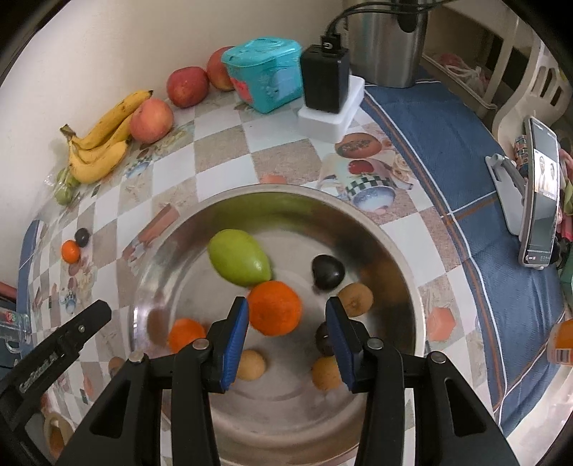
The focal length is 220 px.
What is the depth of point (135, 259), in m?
0.209
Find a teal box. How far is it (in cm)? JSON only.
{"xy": [263, 68], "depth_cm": 18.0}
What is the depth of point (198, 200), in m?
0.215
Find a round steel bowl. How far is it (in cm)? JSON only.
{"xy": [273, 419], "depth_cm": 14.1}
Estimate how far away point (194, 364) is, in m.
0.063
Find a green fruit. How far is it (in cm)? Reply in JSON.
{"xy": [237, 257], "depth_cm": 15.5}
